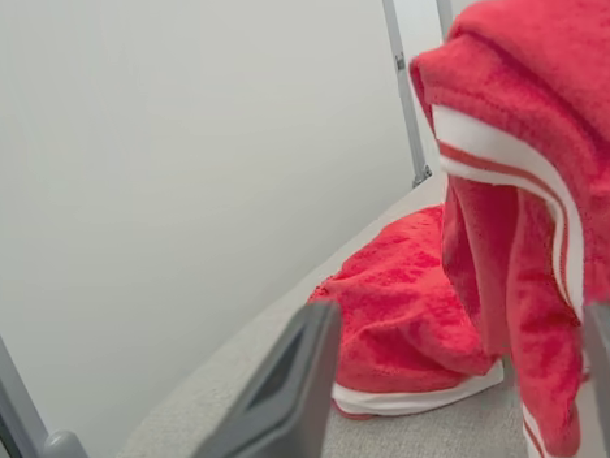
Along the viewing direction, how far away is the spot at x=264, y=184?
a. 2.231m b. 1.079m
b

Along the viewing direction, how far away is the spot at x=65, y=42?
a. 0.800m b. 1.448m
a

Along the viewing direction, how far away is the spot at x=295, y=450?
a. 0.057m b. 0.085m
b

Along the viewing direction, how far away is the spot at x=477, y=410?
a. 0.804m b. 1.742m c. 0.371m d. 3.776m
c

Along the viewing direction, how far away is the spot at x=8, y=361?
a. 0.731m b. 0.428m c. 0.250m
a

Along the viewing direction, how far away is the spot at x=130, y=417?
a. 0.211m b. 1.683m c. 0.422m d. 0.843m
d

